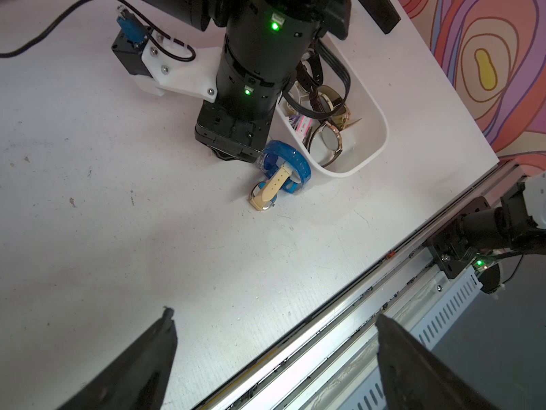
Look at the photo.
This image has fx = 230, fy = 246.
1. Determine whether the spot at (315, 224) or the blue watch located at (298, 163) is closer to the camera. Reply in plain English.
The closer one is the blue watch located at (298, 163).
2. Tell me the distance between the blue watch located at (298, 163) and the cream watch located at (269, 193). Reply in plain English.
About 5.3 cm apart.
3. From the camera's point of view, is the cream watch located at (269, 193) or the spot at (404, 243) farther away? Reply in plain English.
The spot at (404, 243), it's more distant.
